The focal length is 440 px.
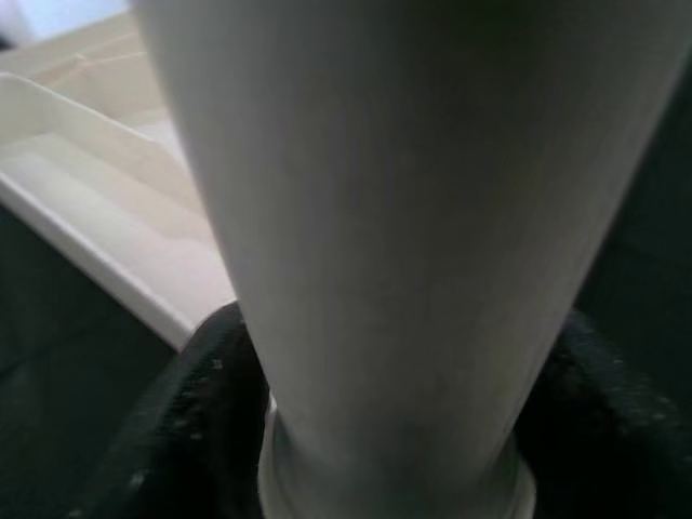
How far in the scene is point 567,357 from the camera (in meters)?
0.062

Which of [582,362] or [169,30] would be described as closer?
[169,30]

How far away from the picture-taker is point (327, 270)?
0.151 ft

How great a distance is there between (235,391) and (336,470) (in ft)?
0.060

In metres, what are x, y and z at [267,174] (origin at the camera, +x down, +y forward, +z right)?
(-0.008, 0.042, -0.007)

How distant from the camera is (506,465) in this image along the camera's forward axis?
0.218ft

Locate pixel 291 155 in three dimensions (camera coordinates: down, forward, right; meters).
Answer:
(-0.009, 0.040, -0.005)

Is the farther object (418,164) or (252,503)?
(252,503)

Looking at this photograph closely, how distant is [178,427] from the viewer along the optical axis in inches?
2.22

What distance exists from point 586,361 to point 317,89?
0.052 m

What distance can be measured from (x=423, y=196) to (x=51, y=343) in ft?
0.659

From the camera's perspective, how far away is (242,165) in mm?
42

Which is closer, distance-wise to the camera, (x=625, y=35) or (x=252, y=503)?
(x=625, y=35)

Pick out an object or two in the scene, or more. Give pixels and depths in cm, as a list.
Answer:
- leg [400,239]: 4.2 cm

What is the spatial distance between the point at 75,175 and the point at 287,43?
0.244 meters

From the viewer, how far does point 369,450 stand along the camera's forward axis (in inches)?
2.19

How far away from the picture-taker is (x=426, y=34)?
0.107 feet

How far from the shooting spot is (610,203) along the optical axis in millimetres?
48
